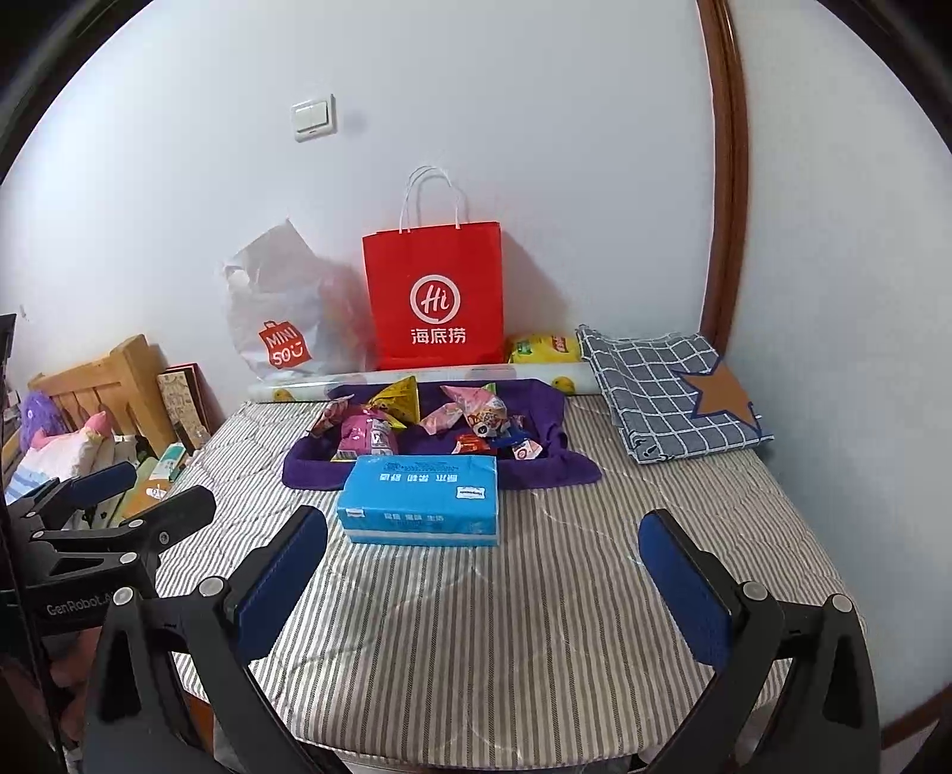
### Using a depth slice that isolates whichever of the blue tissue pack and the yellow packet seen at (x=398, y=399) is nearer, would the slice contain the yellow packet seen at (x=398, y=399)?
no

### If a sonar at the camera pinged, whose echo would come back first, the yellow packet seen at (x=398, y=399) or the blue tissue pack?
the blue tissue pack

